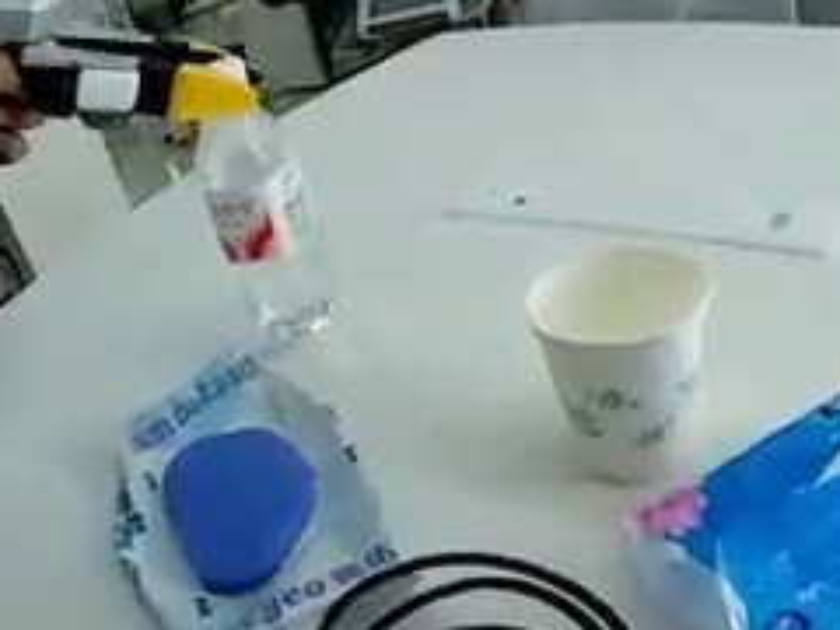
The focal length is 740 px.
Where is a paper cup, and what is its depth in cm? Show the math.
Pixel: (617, 316)
Endpoints: (559, 390), (703, 336)
Size in the image = sqrt((703 - 559)^2 + (390 - 336)^2) = 154 px
True size: about 6.2 cm
Distance = focal length * true size / size in the image = 740 * 6.2 / 154 = 29.8 cm
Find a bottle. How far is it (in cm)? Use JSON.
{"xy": [250, 176], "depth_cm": 40.1}
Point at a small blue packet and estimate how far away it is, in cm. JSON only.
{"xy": [785, 565], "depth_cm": 23.6}
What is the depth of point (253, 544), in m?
0.327
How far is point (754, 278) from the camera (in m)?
0.436
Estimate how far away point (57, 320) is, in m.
0.614
